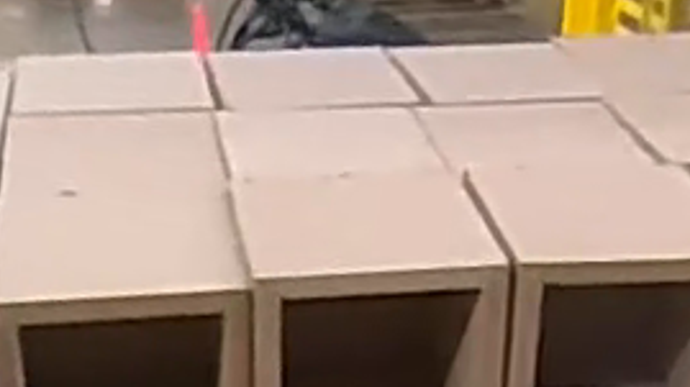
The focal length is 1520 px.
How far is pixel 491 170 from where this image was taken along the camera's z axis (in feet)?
1.355

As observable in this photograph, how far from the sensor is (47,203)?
0.392 meters

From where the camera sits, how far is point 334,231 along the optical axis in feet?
1.218

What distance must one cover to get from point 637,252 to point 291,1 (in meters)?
0.965

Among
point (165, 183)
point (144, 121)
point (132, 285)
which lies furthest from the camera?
point (144, 121)

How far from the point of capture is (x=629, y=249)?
14.48 inches

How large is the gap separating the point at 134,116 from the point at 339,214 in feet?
0.331

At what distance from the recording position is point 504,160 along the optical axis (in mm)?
421

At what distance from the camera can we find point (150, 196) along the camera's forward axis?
39.8 cm

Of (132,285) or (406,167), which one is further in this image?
(406,167)

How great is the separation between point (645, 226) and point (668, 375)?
57 millimetres

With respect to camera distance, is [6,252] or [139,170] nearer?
[6,252]

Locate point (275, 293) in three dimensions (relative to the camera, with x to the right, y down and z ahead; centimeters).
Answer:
(-1.6, 2.3, 35.2)

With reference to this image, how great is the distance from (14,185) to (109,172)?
2.6 centimetres

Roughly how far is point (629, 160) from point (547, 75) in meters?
0.082

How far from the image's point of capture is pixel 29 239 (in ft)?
1.216

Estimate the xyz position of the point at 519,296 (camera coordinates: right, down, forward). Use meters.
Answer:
(0.042, 0.024, 0.362)

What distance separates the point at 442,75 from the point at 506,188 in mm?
104

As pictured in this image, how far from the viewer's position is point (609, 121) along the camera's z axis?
457mm

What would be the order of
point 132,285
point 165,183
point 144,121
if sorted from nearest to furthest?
point 132,285 → point 165,183 → point 144,121

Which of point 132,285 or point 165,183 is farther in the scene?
point 165,183

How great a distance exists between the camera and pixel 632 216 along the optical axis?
15.14 inches

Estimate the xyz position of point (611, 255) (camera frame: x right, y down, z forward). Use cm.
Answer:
(6.4, 1.5, 36.6)
